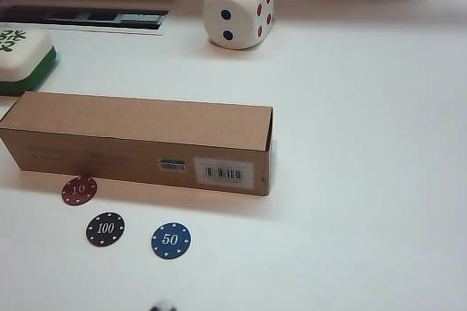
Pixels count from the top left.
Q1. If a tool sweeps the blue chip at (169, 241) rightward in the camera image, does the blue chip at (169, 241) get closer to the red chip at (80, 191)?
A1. No.

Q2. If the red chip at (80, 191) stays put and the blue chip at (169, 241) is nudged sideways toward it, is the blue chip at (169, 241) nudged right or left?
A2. Left.

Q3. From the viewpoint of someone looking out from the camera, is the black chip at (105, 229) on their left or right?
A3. Left.

